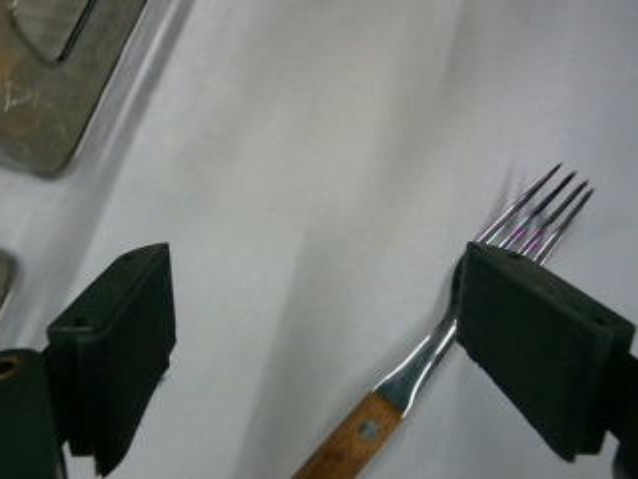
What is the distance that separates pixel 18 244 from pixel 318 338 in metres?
0.132

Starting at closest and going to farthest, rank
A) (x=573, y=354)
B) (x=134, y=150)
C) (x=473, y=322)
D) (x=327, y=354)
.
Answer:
(x=573, y=354) < (x=473, y=322) < (x=327, y=354) < (x=134, y=150)

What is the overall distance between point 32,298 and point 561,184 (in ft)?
0.707

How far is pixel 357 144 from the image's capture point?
18.5 cm

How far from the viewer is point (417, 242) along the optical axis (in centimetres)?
17.2

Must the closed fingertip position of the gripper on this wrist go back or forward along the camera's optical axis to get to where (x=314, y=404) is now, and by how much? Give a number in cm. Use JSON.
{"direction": "forward", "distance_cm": 3.9}

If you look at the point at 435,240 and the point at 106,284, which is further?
the point at 435,240

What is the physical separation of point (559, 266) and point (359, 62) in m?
0.118

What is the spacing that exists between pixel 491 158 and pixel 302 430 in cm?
12.9

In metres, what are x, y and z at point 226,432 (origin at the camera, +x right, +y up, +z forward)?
(-0.033, -0.068, 0.151)

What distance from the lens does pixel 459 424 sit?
151mm

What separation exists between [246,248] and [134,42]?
12.1 centimetres

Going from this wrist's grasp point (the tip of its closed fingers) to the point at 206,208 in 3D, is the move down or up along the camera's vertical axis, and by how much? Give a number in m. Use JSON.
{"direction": "up", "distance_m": 0.020}

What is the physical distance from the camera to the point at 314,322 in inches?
6.39

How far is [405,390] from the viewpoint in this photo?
0.154 meters

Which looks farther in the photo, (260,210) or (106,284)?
(260,210)

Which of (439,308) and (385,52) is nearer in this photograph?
(439,308)

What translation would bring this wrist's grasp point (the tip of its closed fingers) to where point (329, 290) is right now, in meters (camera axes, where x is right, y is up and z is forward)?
(0.004, -0.012, 0.052)

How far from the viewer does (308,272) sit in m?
0.168

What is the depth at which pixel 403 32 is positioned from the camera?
203 mm

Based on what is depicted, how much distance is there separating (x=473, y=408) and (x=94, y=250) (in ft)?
0.513

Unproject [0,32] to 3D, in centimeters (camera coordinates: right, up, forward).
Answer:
(-10.5, 6.8, 13.3)

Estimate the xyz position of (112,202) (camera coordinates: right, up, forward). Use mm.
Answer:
(-88, 16, 178)

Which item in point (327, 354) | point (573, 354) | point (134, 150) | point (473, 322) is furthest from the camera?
point (134, 150)

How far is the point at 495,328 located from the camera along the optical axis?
0.300 ft

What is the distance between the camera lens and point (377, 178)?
0.591 feet

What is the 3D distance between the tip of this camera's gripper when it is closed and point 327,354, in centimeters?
5.6
